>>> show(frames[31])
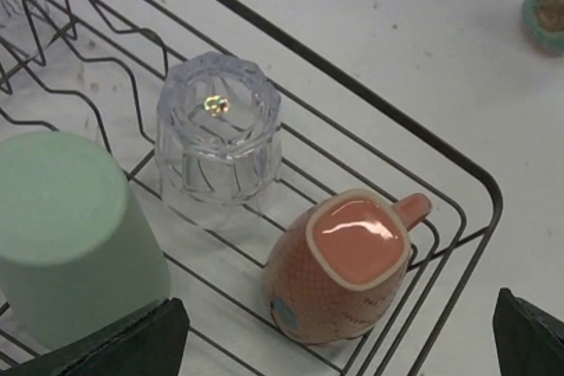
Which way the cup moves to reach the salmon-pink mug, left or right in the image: right.
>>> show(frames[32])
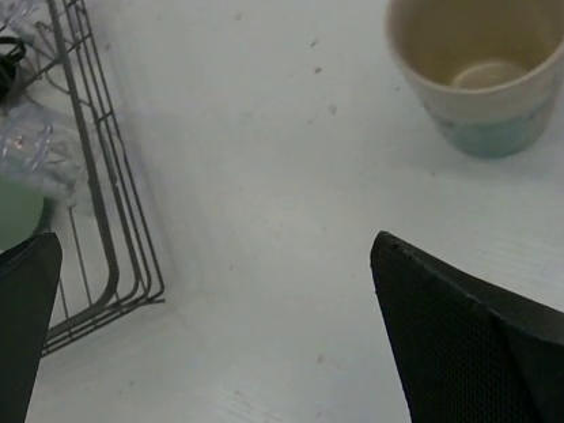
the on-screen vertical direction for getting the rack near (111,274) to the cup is up
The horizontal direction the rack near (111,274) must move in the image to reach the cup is right.
